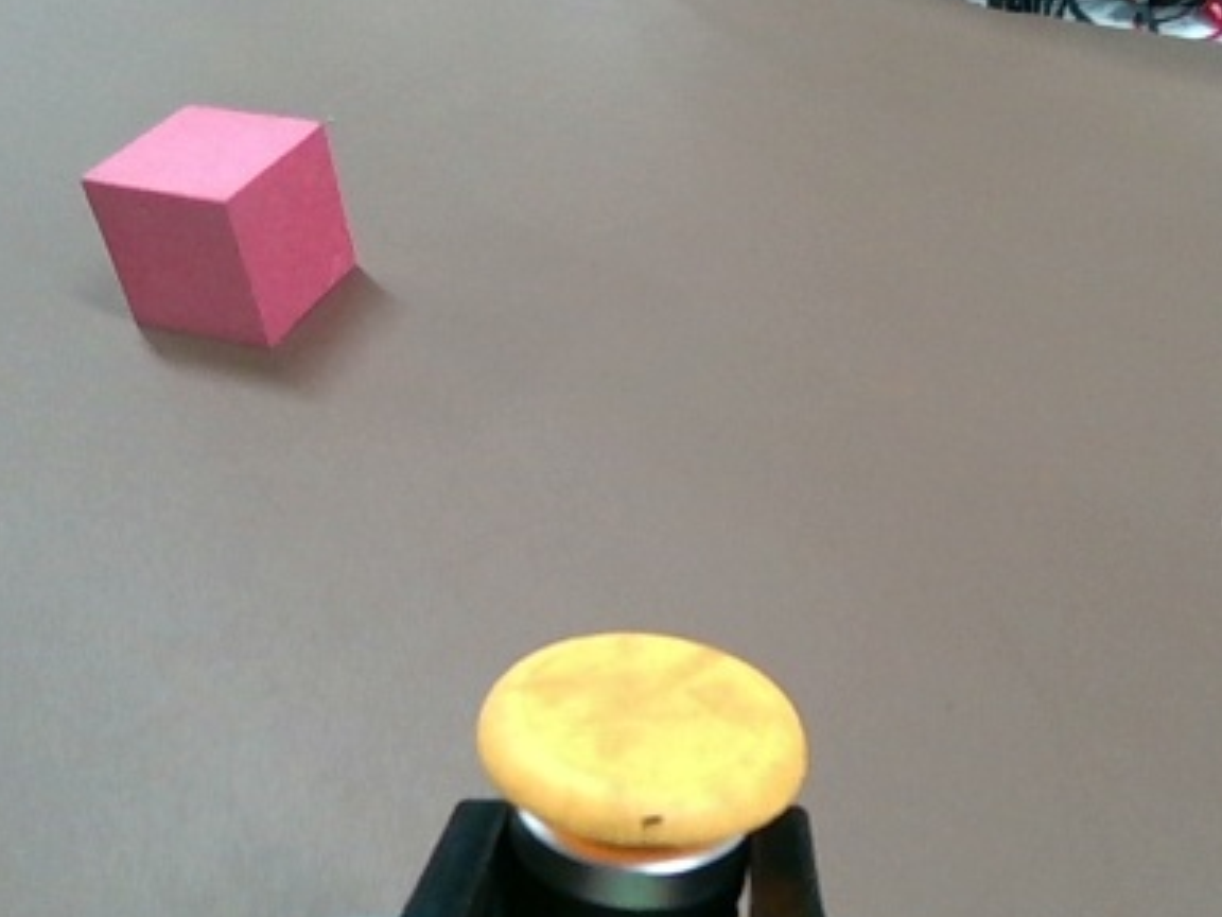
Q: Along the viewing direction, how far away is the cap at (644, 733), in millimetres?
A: The cap at (644, 733) sits about 143 mm away.
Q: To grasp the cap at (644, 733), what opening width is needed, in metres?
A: My estimate is 0.039 m.
